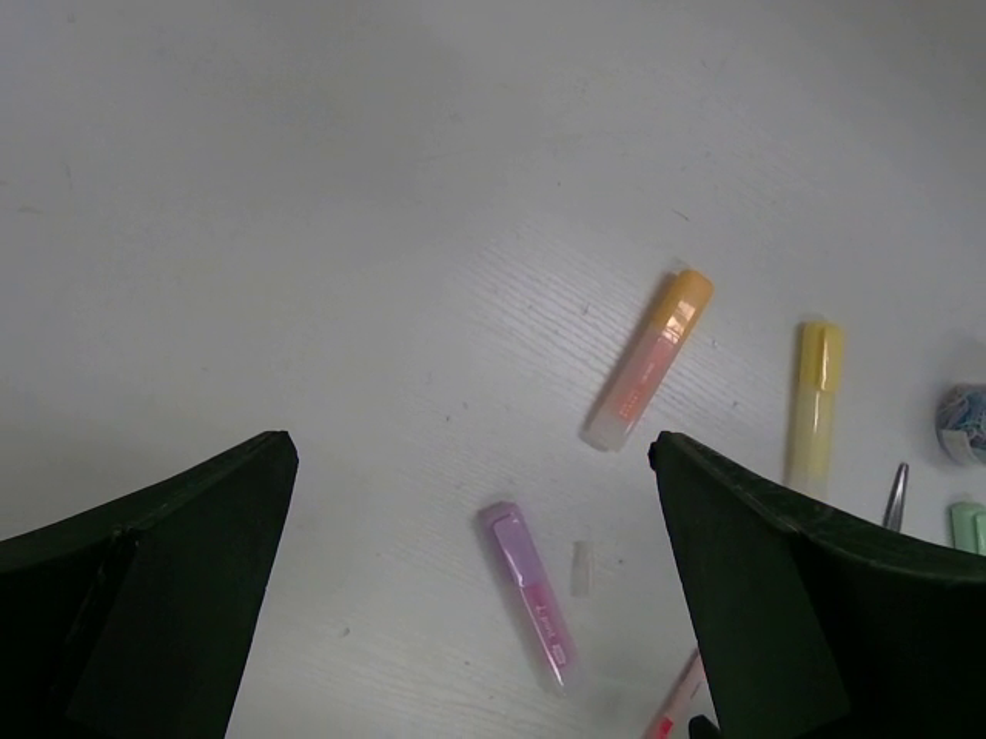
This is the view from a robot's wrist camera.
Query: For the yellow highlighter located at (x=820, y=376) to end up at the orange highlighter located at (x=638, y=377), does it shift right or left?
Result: left
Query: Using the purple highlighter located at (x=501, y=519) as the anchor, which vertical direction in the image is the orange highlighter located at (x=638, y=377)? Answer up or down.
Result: up
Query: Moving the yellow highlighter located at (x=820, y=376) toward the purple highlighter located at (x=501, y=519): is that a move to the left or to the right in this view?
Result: left
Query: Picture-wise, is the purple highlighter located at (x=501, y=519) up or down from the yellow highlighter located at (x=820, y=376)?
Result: down
